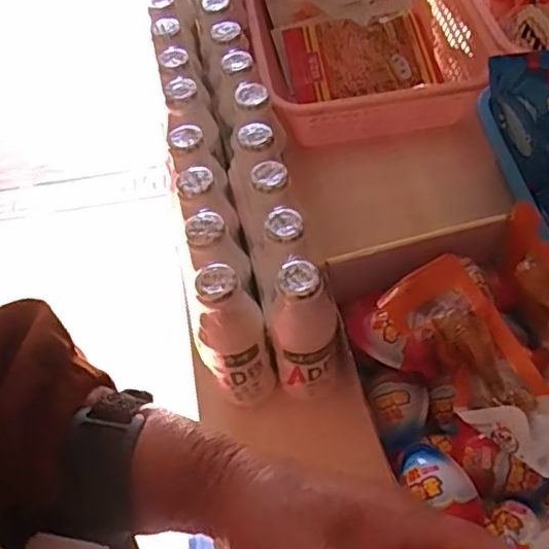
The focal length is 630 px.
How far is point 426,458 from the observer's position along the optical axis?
43.2 cm

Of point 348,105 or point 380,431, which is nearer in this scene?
point 380,431

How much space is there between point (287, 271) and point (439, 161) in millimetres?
313

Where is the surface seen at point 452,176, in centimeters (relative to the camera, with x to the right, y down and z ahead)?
(19.1, -10.5, 67.1)

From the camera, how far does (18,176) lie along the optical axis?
71.32 inches

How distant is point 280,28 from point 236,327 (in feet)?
1.55

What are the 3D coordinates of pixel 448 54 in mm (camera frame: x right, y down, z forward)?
(213, -270, 768)

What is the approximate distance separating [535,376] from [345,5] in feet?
1.78

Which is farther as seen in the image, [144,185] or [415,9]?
[144,185]

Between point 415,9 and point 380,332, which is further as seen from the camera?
point 415,9

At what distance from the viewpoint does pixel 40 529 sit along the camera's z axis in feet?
0.96

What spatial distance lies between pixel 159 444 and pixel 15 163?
68.44 inches

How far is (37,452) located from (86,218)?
5.309 ft

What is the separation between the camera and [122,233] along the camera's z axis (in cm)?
187.1

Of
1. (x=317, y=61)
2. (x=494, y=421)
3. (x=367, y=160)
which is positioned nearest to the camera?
(x=494, y=421)

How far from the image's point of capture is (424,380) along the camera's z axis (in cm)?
48.3

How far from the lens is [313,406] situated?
0.53 metres

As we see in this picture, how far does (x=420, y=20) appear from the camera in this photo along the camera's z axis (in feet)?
2.55

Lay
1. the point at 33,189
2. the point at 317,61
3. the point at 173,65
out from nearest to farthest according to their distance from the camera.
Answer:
the point at 173,65
the point at 317,61
the point at 33,189

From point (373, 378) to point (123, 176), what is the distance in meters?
1.46

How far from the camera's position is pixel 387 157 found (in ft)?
2.22

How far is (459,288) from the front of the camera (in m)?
0.48

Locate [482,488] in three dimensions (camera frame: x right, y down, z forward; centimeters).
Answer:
(13.6, 14.0, 41.0)
